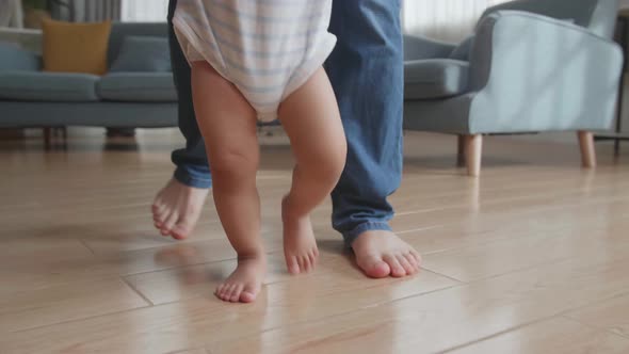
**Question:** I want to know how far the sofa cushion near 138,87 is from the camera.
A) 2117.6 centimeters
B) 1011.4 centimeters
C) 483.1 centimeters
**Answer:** C) 483.1 centimeters

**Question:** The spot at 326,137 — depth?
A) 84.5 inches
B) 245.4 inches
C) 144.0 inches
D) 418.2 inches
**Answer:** A) 84.5 inches

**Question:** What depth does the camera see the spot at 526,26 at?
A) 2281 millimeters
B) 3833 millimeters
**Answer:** B) 3833 millimeters

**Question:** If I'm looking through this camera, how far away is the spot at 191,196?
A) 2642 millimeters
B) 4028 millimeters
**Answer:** A) 2642 millimeters

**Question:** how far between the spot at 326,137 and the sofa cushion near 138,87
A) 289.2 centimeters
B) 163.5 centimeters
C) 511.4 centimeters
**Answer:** A) 289.2 centimeters

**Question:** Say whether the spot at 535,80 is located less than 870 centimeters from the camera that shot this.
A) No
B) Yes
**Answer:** B) Yes

